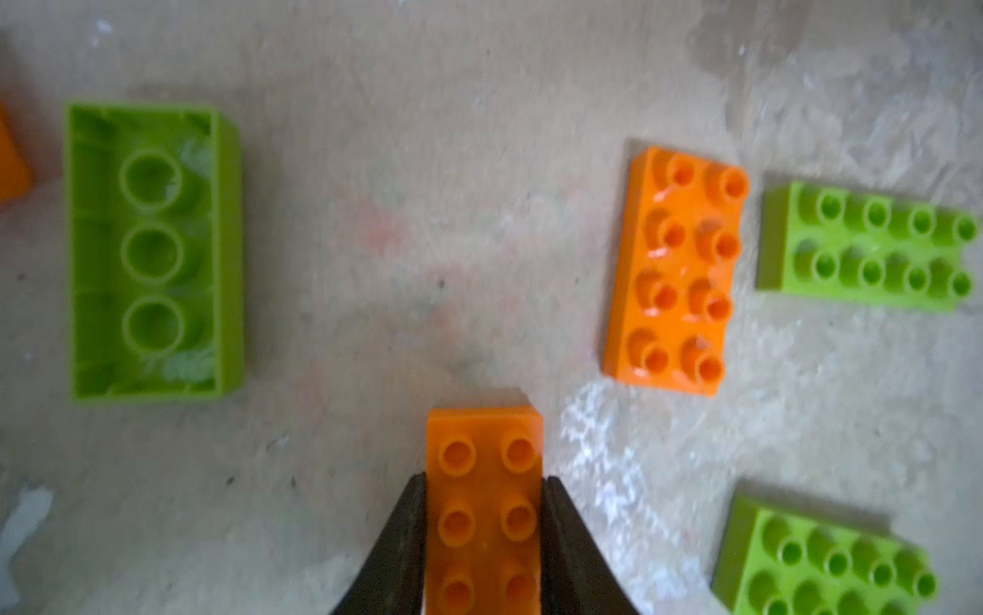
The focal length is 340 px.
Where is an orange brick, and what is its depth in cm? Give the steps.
Pixel: (687, 193)
Edge pixels: (618, 262), (731, 278)
Size in the image = √((731 − 618)² + (278 − 262)²) = 114 px
True size ≈ 3.3 cm
Depth = focal length × true size ÷ size in the image = 340 × 3.3 ÷ 114 = 9.8 cm
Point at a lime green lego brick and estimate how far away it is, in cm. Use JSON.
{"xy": [151, 159], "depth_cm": 8.1}
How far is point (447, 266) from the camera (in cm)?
10.1
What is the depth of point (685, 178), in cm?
9.7
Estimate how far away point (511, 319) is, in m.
0.103
